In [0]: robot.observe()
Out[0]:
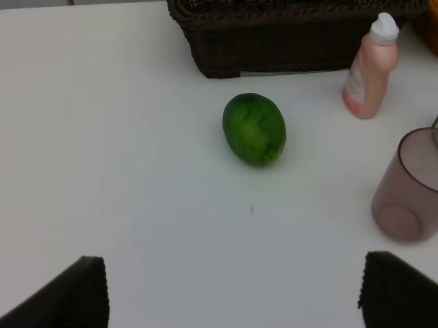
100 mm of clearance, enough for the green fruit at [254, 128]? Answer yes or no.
yes

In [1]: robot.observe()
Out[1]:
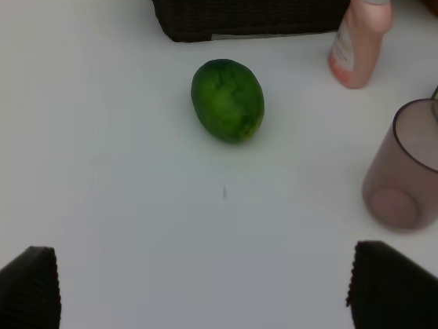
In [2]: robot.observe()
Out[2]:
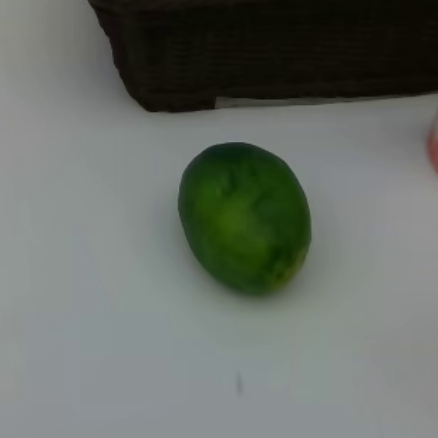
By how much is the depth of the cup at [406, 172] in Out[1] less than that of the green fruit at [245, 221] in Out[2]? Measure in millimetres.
83

